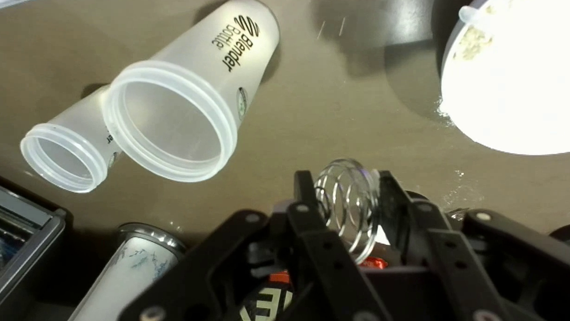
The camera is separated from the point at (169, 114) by 29.2 cm.
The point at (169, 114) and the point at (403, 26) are 23.3 cm apart.
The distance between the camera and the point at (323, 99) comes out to 40.2 cm.
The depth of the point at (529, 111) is 30.7 cm.
